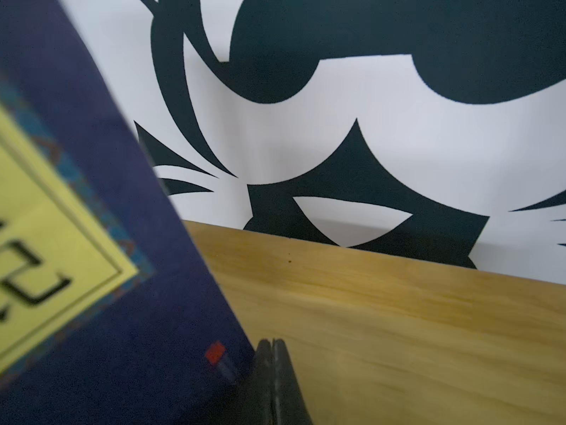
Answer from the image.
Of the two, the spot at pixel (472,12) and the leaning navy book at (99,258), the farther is the spot at pixel (472,12).
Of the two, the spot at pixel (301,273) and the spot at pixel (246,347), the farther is the spot at pixel (301,273).
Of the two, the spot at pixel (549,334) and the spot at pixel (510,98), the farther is the spot at pixel (510,98).
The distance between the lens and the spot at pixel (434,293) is 12.4 cm.
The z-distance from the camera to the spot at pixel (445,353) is 10.4 cm.
